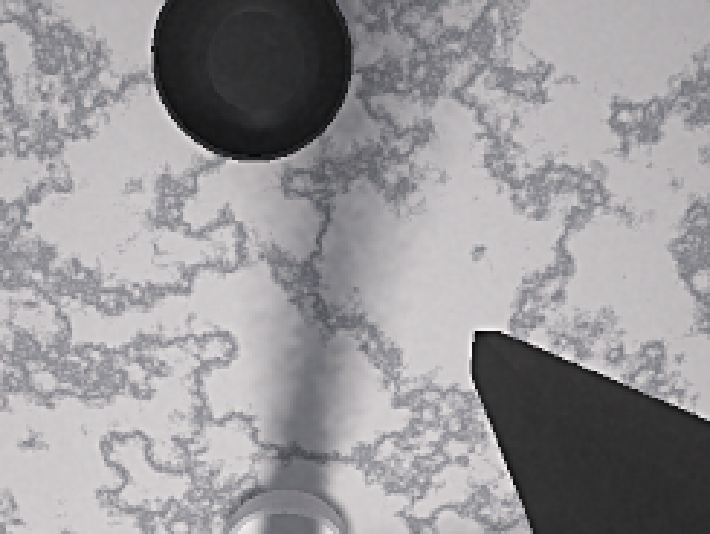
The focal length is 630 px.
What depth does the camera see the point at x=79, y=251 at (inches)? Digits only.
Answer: 15.2
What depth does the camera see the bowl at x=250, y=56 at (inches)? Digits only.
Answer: 14.0
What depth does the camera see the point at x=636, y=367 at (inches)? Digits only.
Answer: 17.3
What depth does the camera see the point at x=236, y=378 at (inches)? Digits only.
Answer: 16.5
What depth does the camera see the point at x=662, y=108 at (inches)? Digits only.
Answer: 15.3
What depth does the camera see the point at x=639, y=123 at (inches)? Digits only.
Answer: 15.3
